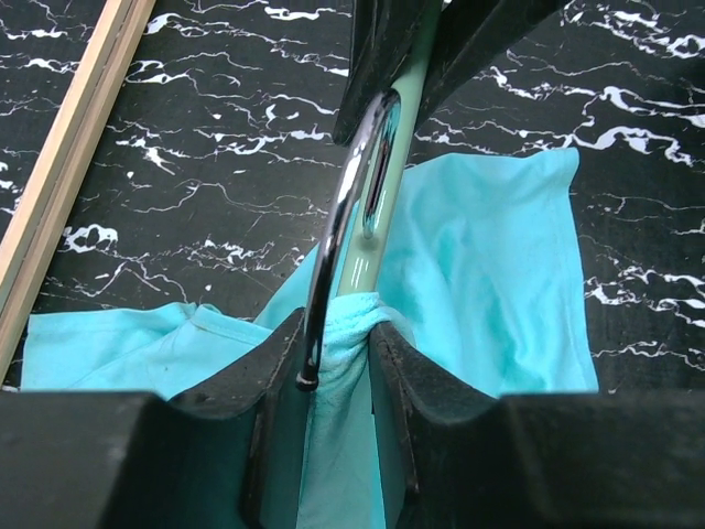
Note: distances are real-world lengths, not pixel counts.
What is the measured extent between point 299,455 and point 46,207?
322 mm

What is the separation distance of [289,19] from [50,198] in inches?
10.40

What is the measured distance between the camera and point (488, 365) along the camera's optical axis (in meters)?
0.301

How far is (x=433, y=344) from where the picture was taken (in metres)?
0.286

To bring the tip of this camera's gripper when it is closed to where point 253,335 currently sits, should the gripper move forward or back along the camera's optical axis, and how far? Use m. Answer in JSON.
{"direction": "forward", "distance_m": 0.155}

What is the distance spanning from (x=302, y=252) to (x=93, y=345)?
17.5 cm

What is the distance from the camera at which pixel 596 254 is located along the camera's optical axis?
0.342 metres

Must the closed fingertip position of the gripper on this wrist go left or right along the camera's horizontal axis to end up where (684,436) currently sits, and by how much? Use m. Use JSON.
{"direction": "right", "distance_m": 0.027}

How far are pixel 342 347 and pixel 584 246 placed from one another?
29.0 cm

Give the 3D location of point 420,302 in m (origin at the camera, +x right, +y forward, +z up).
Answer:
(0.052, 0.296, -0.024)

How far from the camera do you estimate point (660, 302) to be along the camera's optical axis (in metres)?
0.331

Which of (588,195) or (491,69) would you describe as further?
(491,69)

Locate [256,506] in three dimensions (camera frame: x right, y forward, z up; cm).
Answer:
(-1.4, 6.9, -3.8)

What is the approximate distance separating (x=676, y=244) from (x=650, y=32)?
8.05 inches

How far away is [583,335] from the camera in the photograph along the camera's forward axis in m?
0.317

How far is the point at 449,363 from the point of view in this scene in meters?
0.281

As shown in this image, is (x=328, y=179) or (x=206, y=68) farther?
(x=206, y=68)

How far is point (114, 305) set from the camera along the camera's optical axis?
342mm

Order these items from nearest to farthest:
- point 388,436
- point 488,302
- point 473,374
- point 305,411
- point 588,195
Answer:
point 388,436 < point 305,411 < point 473,374 < point 488,302 < point 588,195

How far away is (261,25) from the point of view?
0.405m

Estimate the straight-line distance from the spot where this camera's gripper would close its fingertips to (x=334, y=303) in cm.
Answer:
2.1

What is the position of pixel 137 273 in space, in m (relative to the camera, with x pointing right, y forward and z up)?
(-0.168, 0.348, -0.005)

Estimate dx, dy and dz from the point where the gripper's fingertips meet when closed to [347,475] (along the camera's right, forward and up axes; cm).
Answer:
(0.3, 0.5, -5.6)

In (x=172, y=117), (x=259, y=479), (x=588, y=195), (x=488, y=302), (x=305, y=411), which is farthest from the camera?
(x=172, y=117)

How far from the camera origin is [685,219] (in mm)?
347

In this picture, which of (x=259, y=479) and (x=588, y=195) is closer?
(x=259, y=479)

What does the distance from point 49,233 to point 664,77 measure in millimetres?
540
